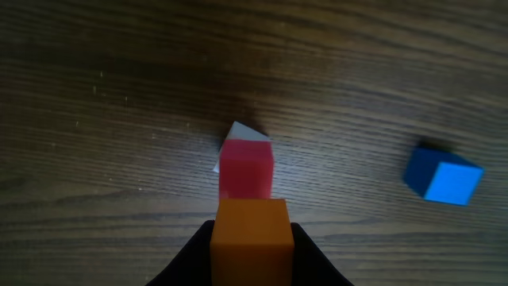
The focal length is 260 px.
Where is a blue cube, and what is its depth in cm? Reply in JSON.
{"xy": [443, 177], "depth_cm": 14.9}
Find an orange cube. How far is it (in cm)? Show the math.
Position in the image: (252, 242)
Edges: (210, 242), (293, 242)
Size in the image = 293 - 210 = 83 px
True size ≈ 2.5 cm
Distance = focal length * true size / size in the image = 260 * 2.5 / 83 = 7.8 cm
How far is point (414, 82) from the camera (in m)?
0.157
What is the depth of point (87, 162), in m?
0.179
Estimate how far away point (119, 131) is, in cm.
17.1
